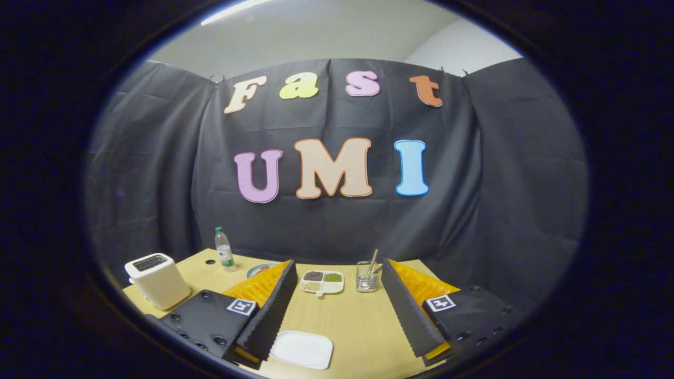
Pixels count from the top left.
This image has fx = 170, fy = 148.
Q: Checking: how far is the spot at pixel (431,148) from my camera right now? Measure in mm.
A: 691mm
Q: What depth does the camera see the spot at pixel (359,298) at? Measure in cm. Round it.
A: 47cm
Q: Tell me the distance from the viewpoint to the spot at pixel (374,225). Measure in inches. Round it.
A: 30in
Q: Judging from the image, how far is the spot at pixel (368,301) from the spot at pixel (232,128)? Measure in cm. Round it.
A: 112cm
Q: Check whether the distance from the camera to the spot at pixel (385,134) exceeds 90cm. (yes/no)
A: no
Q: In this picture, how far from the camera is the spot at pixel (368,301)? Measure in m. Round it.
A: 0.45m
